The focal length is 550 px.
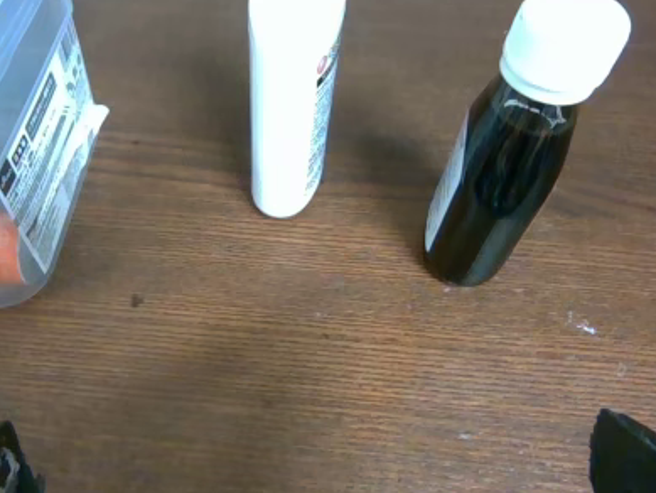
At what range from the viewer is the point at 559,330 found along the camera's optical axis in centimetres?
22.9

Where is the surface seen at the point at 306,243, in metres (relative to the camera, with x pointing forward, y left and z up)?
(0.242, 0.010, 0.001)

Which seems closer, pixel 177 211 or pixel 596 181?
pixel 177 211

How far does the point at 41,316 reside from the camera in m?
0.210

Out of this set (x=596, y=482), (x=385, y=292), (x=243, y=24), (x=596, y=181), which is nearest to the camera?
(x=596, y=482)

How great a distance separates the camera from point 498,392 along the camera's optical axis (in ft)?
0.693

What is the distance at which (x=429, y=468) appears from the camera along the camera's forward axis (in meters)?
0.193

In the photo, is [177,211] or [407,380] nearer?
[407,380]

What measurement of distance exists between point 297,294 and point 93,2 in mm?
243

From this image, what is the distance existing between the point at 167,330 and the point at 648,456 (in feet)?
0.565

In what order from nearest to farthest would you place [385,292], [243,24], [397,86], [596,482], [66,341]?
1. [596,482]
2. [66,341]
3. [385,292]
4. [397,86]
5. [243,24]

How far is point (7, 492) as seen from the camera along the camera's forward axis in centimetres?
8.1

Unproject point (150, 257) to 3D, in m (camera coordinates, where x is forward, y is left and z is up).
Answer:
(0.230, 0.076, -0.005)

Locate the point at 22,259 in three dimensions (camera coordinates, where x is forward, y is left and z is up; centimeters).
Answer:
(18.5, 10.8, -0.4)

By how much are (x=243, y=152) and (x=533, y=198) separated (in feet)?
0.458

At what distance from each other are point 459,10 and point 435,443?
0.276 meters

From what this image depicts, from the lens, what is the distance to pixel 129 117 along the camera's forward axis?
277mm

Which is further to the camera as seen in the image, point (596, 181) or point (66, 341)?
point (596, 181)

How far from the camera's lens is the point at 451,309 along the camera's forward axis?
0.230 meters

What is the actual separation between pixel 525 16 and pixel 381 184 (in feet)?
0.378

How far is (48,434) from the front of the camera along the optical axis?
0.606 feet

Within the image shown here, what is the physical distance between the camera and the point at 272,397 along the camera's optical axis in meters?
0.201

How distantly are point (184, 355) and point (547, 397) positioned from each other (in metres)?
0.138
